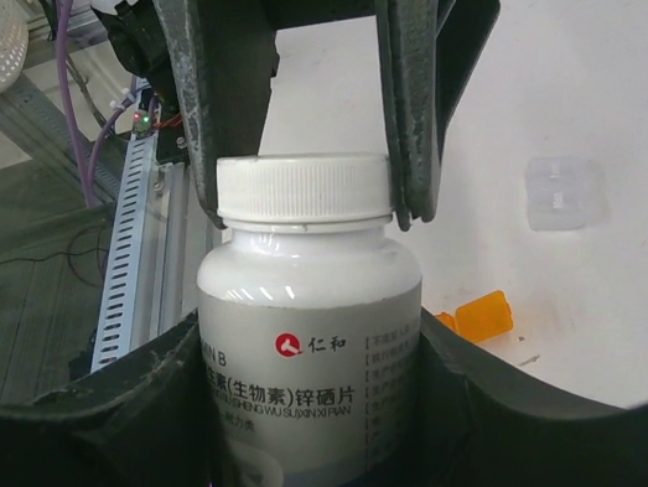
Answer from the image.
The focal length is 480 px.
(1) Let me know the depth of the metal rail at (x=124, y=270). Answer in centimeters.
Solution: 47.3
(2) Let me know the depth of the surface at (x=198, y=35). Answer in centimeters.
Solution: 10.5
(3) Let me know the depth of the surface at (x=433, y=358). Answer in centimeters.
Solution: 10.0
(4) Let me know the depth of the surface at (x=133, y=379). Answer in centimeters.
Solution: 8.3
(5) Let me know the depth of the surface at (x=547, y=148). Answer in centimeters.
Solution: 41.6
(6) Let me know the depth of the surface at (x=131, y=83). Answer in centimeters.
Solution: 62.7
